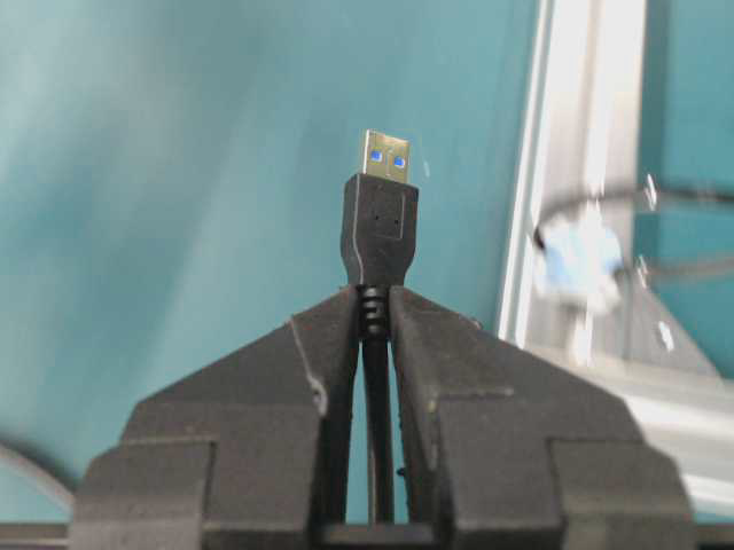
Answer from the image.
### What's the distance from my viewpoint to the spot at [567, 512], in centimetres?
6.5 cm

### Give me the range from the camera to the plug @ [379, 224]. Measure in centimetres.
16.5 cm

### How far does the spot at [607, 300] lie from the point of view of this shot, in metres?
0.196 m

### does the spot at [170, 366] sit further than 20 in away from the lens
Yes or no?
no

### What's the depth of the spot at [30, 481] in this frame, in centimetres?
19.8 cm

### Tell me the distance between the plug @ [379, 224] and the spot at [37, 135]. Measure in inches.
5.3 in

